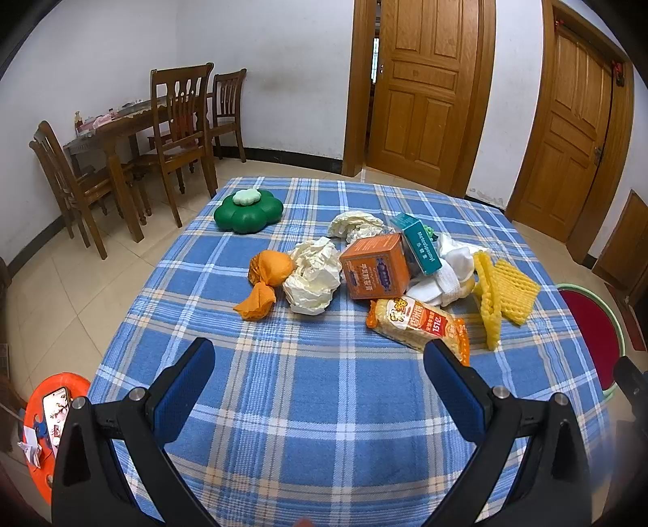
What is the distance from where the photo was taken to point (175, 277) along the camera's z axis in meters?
0.25

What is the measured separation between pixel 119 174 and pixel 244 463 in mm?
1409

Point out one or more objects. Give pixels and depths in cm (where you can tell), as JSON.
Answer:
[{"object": "green flower-shaped container", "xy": [248, 211], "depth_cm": 30.7}, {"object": "orange stool", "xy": [62, 380]}, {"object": "blue plaid table", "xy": [308, 389], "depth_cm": 17.1}, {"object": "orange wrapper", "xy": [265, 282], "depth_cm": 21.8}, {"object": "teal box", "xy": [417, 243], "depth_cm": 20.7}, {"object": "orange box", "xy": [375, 272], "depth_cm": 20.6}]

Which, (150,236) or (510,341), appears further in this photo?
(150,236)

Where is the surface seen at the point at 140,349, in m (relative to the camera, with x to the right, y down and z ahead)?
(-0.169, 0.076, 0.180)

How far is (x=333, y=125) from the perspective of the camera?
67.37 inches

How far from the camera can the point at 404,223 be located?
0.710 feet

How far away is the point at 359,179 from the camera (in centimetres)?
190.5

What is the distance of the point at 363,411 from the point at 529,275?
31.8 centimetres

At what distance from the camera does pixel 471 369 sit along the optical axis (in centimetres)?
7.6

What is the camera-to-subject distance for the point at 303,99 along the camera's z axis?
5.410ft

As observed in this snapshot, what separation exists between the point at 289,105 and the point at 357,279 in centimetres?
203.1

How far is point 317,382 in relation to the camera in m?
0.17

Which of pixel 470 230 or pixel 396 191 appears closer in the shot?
pixel 470 230

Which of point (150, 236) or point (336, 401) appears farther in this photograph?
point (150, 236)

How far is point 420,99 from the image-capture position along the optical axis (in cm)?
150.6

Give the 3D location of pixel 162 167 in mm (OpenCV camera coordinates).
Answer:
(-850, -538, 1059)

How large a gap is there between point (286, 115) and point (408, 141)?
104.0cm
